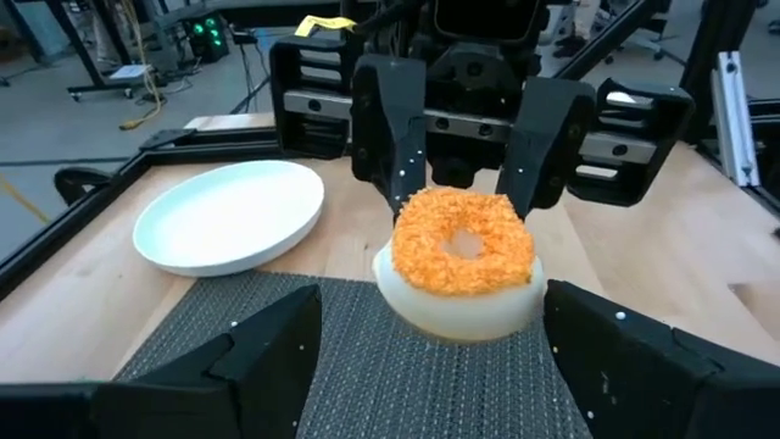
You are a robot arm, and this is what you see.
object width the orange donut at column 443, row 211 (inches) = 1.5
